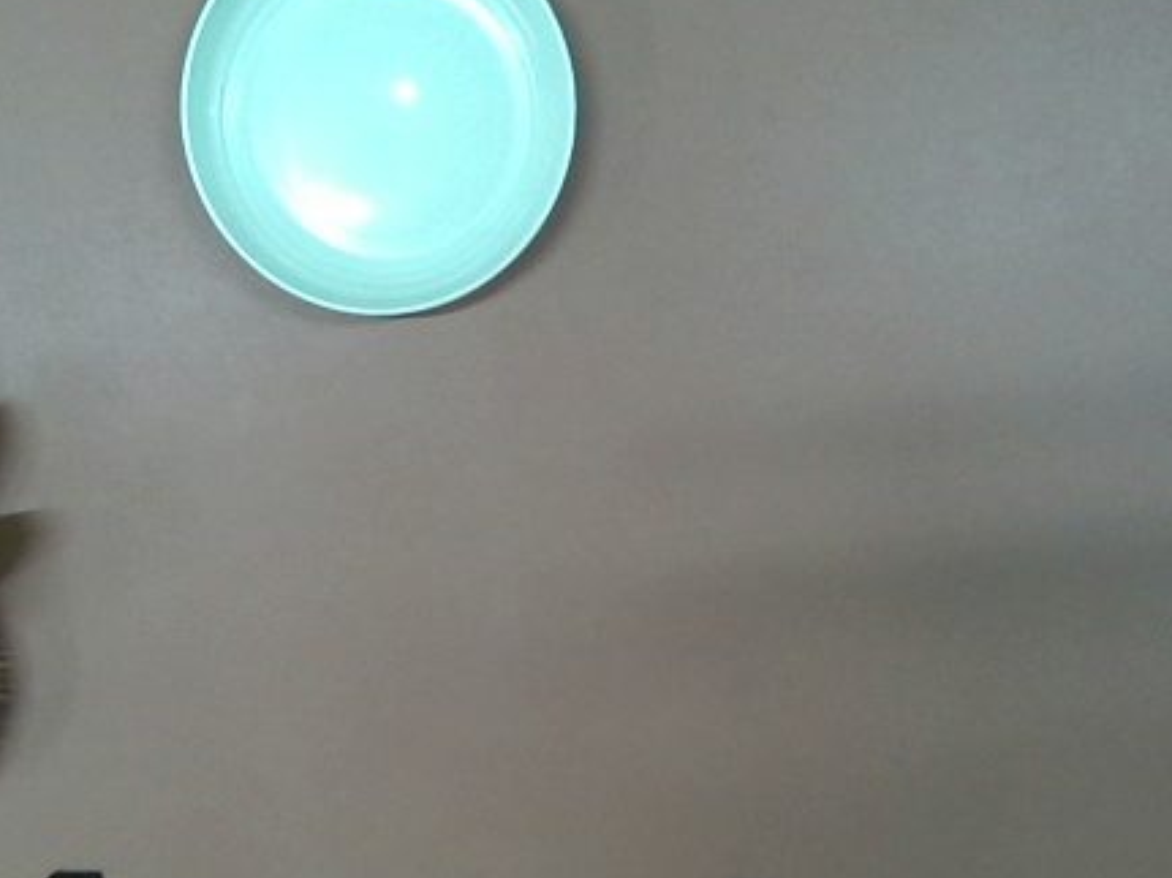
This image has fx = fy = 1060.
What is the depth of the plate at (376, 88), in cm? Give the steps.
Actual size: about 19.7 cm
Edges: (183, 107), (575, 107)
Size in pixels = 575 - 183 = 392 px
Depth = focal length * actual size / size in pixels = 1060 * 19.7 / 392 = 53.3 cm
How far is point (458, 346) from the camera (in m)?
0.57
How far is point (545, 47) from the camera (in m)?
0.52
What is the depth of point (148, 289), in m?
0.57
